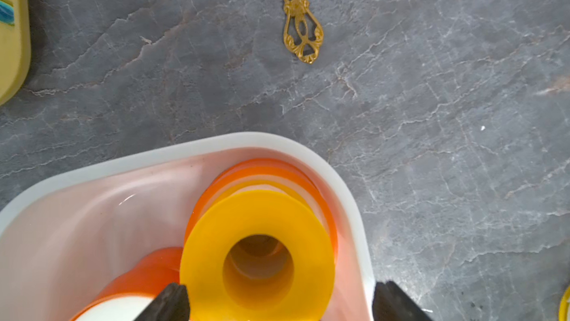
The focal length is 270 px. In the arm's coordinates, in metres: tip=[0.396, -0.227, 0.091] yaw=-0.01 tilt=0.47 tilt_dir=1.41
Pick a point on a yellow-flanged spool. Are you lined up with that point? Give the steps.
Yellow-flanged spool: pixel (257, 271)
Where the gripper would land: (276, 270)
Offset right in the image ~ -0.008 m
Offset up in the image ~ -0.002 m
Image right, in the arm's axes = (cos(yaw), sin(yaw)) = (cos(-0.01), sin(-0.01)) = (1.000, -0.010)
Image up, in the arm's axes = (-sin(yaw), cos(yaw)) = (0.010, 1.000)
Move = offset right * image right + offset up * image up = -0.008 * (1.000, -0.010) + (-0.002) * (0.010, 1.000) = (-0.008, -0.002) m
Goal = tip + move = (0.396, -0.227) + (-0.008, -0.002) = (0.388, -0.229) m
Distance to move = sqrt((-0.008)**2 + (-0.002)**2) = 0.008 m
Lined up (within 0.02 m)? 0.008 < 0.02, so yes
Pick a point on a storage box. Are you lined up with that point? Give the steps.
Storage box: pixel (251, 140)
Where the gripper would land: (276, 270)
Offset right in the image ~ -0.009 m
Offset up in the image ~ 0.050 m
Image right, in the arm's axes = (cos(yaw), sin(yaw)) = (cos(-0.01), sin(-0.01)) = (1.000, -0.010)
Image up, in the arm's axes = (-sin(yaw), cos(yaw)) = (0.010, 1.000)
Move = offset right * image right + offset up * image up = -0.009 * (1.000, -0.010) + 0.050 * (0.010, 1.000) = (-0.008, 0.050) m
Goal = tip + move = (0.396, -0.227) + (-0.008, 0.050) = (0.388, -0.177) m
Distance to move = sqrt((-0.008)**2 + 0.050**2) = 0.051 m
Lined up (within 0.02 m)? 0.051 >= 0.02, so no
